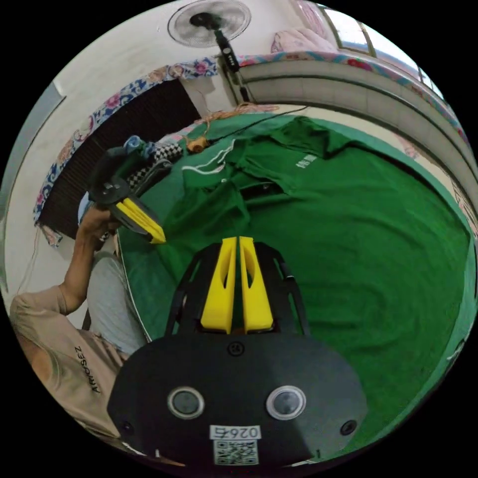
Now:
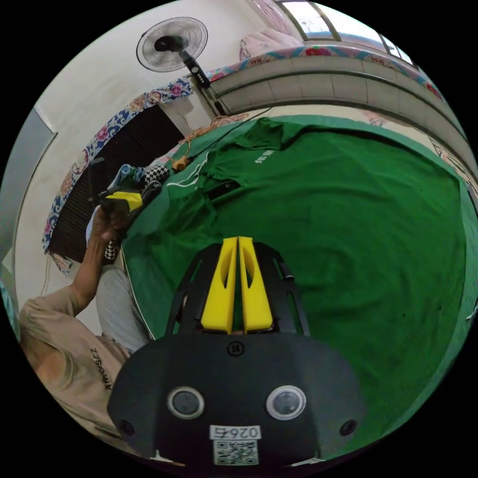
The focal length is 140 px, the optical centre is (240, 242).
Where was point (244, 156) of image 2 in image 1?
[281, 153]
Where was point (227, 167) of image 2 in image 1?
[261, 161]
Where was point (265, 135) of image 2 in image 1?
[305, 136]
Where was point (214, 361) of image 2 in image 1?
on the gripper
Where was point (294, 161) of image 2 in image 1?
[339, 176]
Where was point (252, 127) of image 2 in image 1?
[289, 123]
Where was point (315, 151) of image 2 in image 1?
[360, 172]
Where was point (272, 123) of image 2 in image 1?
[315, 126]
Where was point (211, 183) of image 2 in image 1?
[242, 177]
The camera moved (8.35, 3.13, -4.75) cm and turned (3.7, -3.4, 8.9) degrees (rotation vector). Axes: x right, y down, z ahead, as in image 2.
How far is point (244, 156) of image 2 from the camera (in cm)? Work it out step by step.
In image 1: (281, 153)
Lens distortion: too large to triangulate
Estimated depth ≈ 38.9 cm
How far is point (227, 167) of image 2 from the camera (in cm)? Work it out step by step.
In image 1: (261, 161)
Lens distortion: too large to triangulate
Estimated depth ≈ 38.9 cm
